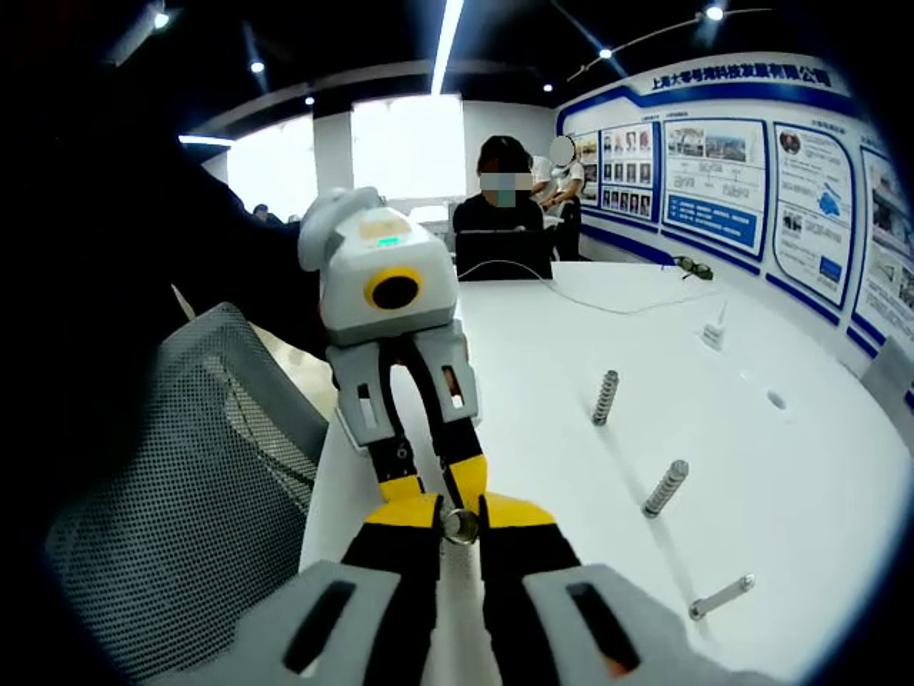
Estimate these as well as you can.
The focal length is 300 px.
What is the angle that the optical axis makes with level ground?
29 deg

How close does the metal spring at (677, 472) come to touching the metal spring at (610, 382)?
4.0in

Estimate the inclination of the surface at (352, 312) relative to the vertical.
27 deg

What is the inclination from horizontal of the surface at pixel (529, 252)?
81 deg

